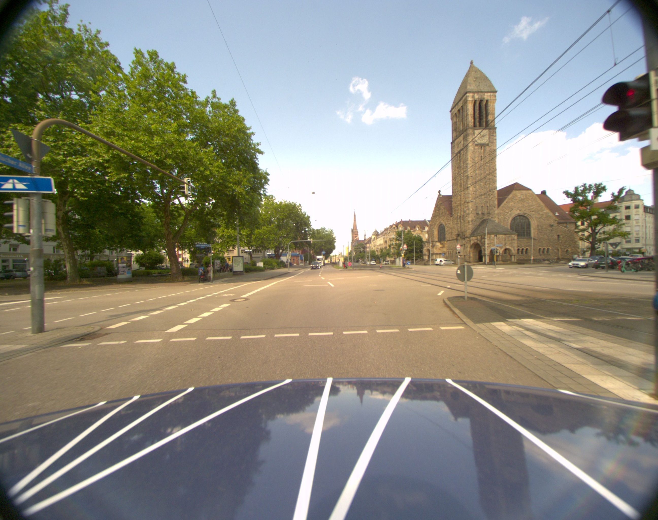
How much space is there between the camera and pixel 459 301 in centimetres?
793

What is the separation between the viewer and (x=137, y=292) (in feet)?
48.8

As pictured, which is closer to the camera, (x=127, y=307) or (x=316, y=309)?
(x=316, y=309)

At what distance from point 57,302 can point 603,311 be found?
848 inches

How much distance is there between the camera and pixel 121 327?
21.1ft

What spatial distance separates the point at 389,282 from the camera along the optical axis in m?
16.0

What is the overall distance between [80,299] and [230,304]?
9.71 metres

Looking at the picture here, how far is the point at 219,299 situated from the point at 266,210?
54056mm

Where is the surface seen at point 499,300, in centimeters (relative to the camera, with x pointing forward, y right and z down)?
(853, 624, 141)

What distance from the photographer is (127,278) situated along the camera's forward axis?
21.7 meters

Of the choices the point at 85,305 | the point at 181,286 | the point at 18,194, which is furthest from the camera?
the point at 181,286

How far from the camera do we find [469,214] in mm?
54913

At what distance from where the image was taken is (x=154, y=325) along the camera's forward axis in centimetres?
658

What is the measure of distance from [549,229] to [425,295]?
2736 inches

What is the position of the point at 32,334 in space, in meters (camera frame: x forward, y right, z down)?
(6.05, -7.80, 1.88)

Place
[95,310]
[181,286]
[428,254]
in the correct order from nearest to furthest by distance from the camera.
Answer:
[95,310] → [181,286] → [428,254]

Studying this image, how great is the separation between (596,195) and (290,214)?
295 feet

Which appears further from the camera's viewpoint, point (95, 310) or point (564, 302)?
point (95, 310)

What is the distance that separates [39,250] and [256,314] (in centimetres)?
8114

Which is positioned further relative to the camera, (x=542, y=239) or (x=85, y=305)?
(x=542, y=239)

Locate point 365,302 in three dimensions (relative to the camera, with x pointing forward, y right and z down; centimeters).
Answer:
(883, 135, 151)

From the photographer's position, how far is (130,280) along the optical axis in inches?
862

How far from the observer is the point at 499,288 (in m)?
11.5
